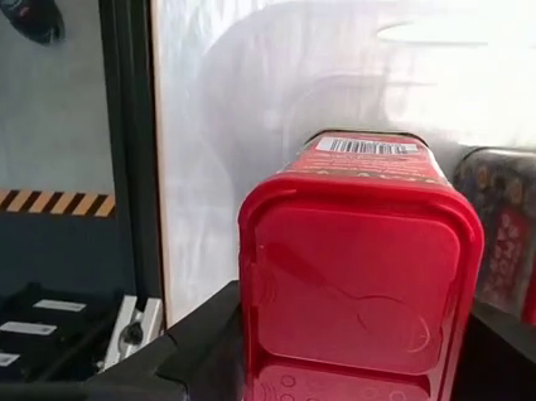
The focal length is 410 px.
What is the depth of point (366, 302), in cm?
7.8
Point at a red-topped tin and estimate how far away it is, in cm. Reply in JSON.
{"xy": [362, 238], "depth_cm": 7.4}
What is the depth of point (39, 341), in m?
0.314
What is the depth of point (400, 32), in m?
0.153
